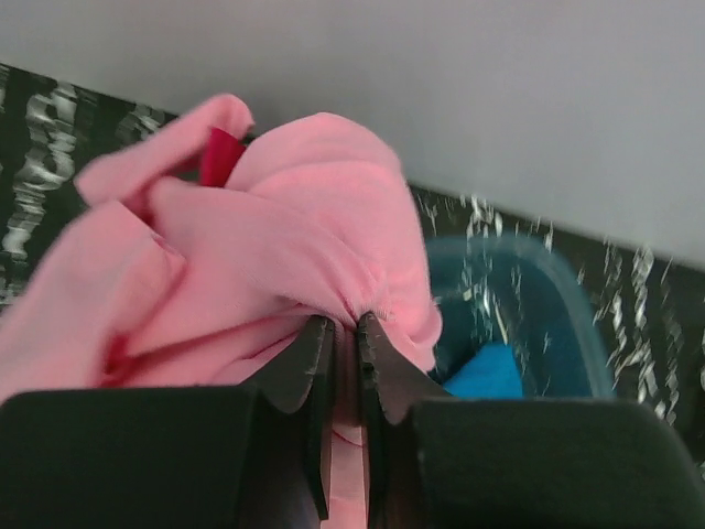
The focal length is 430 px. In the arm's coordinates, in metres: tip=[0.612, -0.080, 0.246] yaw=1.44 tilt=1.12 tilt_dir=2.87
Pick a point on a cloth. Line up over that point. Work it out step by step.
Cloth: pixel (490, 375)
Spot straight below the gripper: (348, 324)
Offset right in the picture: about 0.205 m
Offset up in the picture: about -0.016 m
Picture right, in the arm's axes = (cos(yaw), sin(yaw)) = (cos(1.44), sin(1.44)) = (0.130, 0.991)
Picture up, in the arm's axes = (-sin(yaw), cos(yaw)) = (-0.991, 0.130)
Move = offset right * picture right + offset up * picture up = 0.205 * (0.130, 0.991) + (-0.016) * (-0.991, 0.130) = (0.043, 0.201) m
Goal = tip + move = (0.612, -0.080) + (0.043, 0.201) = (0.655, 0.121) m
Length of the move = sqrt(0.043^2 + 0.201^2) = 0.206 m
Already lined up (within 0.02 m)? 0.206 >= 0.02, so no
